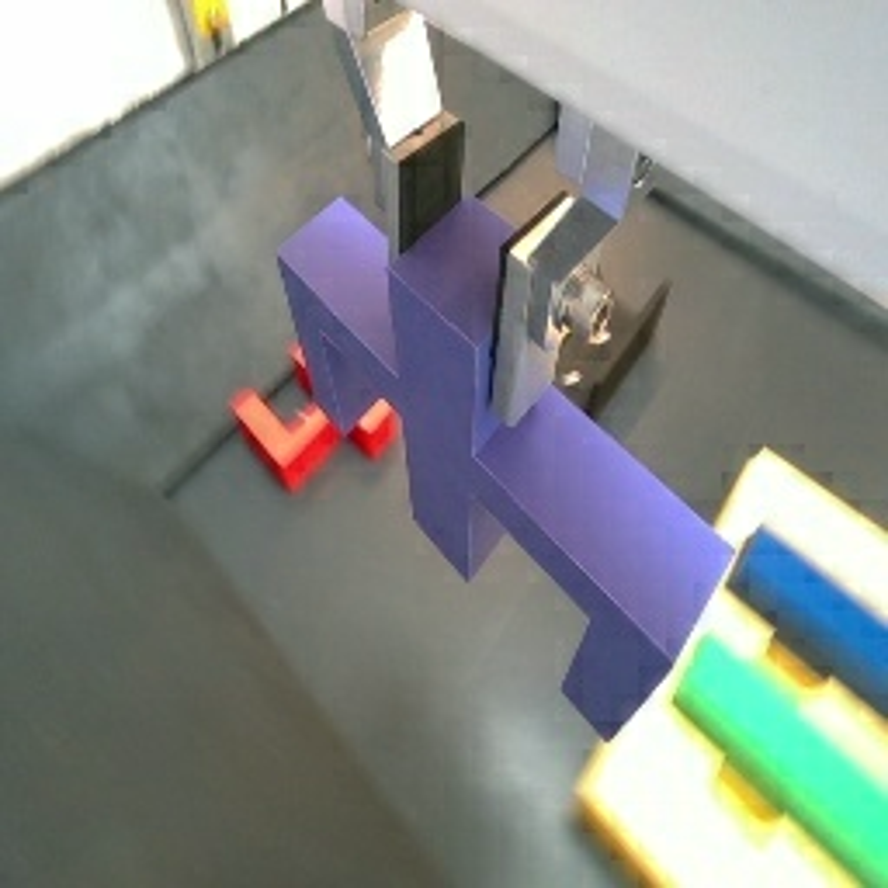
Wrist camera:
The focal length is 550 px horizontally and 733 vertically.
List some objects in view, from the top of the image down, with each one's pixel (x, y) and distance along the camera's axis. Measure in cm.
- red plastic block: [296, 355]; 48.4 cm
- red plastic block: [379, 428]; 45.2 cm
- red plastic block: [296, 449]; 43.8 cm
- blue block: [816, 619]; 31.2 cm
- green block: [750, 716]; 29.0 cm
- yellow wooden board: [664, 796]; 29.7 cm

